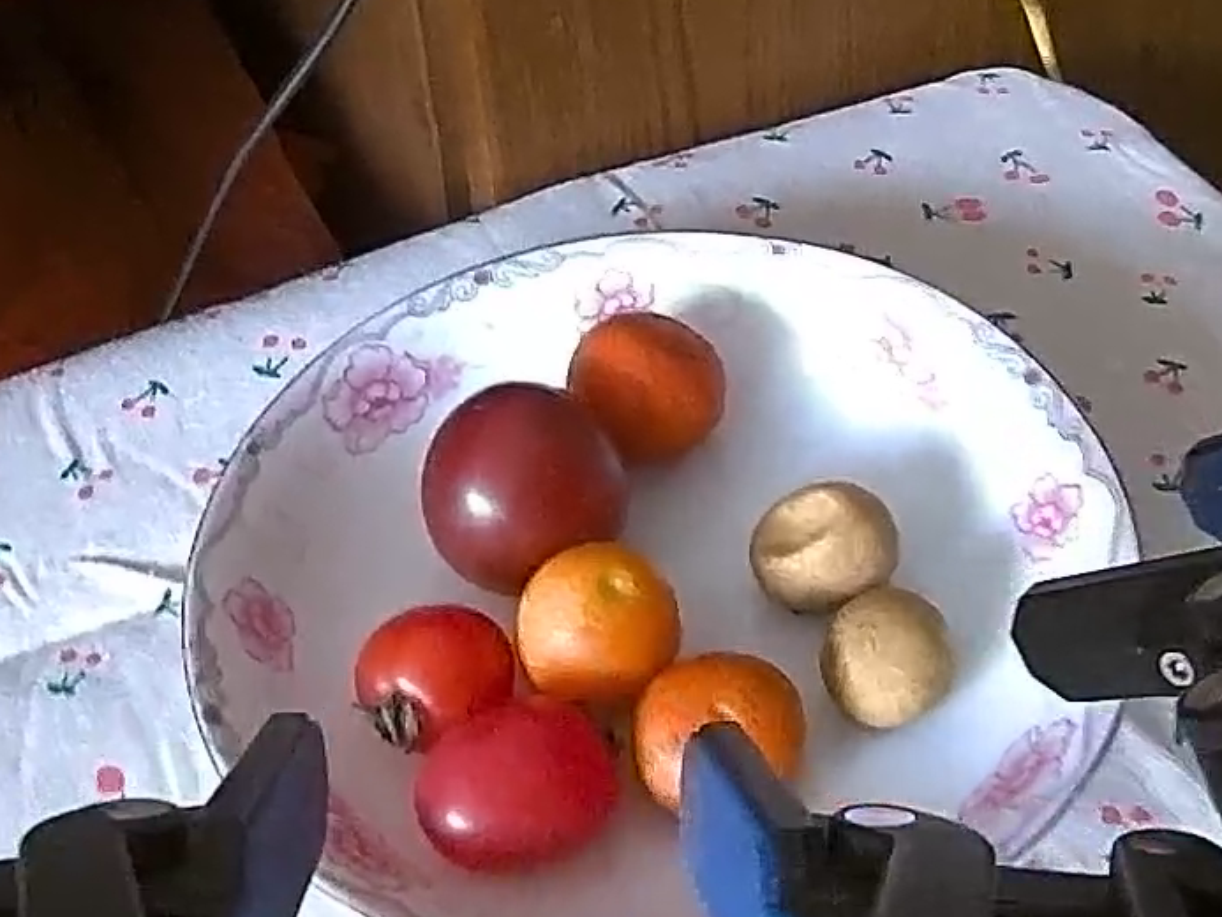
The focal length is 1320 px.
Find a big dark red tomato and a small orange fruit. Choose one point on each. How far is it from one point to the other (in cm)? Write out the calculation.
Big dark red tomato: at (526, 480), depth ≈ 24.9 cm
Small orange fruit: at (595, 623), depth ≈ 22.8 cm
Offset in the image plane ≈ 2.7 cm
Depth offset = 24.9 - 22.8 = 2.1 cm
Total distance = sqrt(offset in the image plane^2 + depth offset^2) = sqrt(2.7^2 + 2.1^2) = 3.4 cm
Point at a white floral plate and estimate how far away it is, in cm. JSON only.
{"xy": [868, 376], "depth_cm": 28.6}
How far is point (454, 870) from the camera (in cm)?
21.9
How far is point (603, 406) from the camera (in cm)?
27.2
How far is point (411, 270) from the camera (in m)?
0.335
